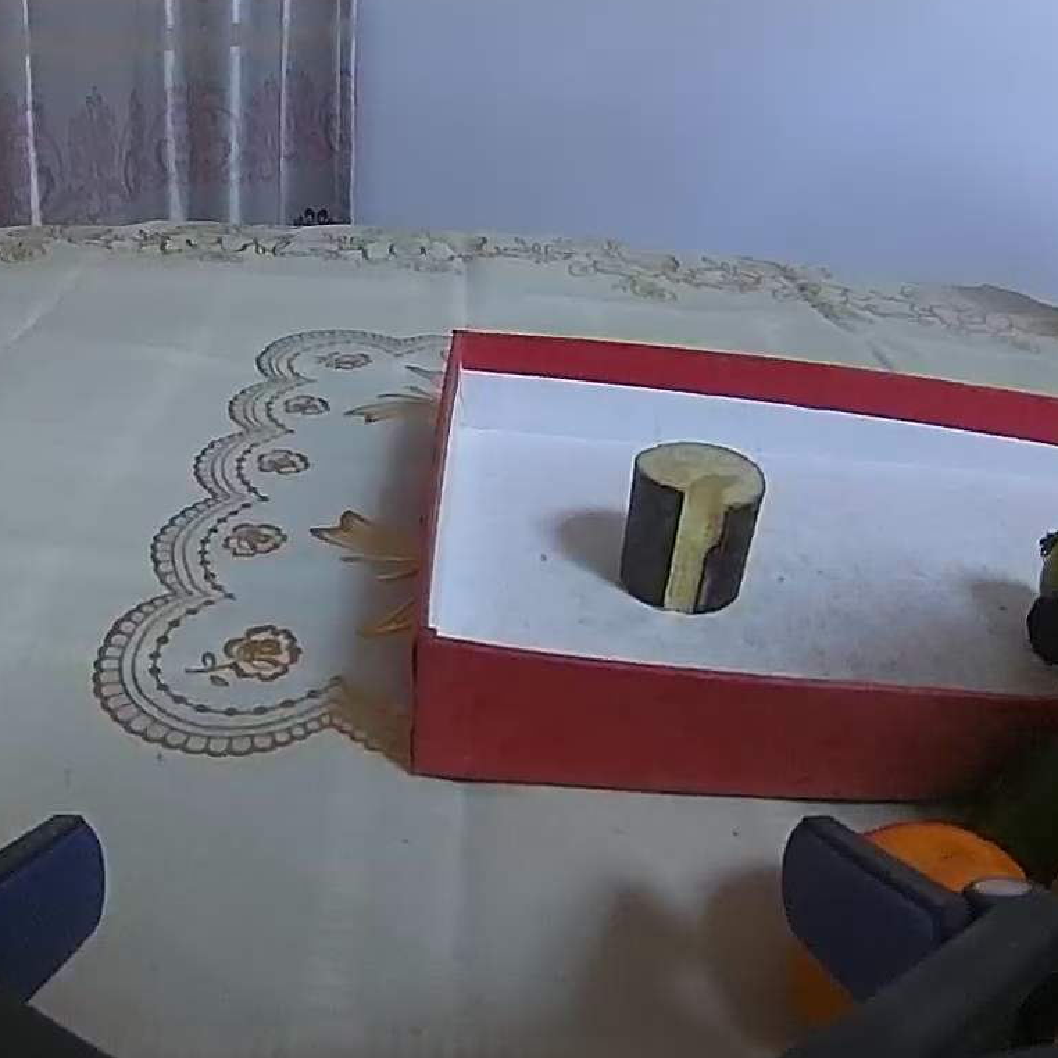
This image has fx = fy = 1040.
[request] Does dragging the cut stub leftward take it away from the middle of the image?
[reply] No.
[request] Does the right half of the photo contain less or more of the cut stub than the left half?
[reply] More.
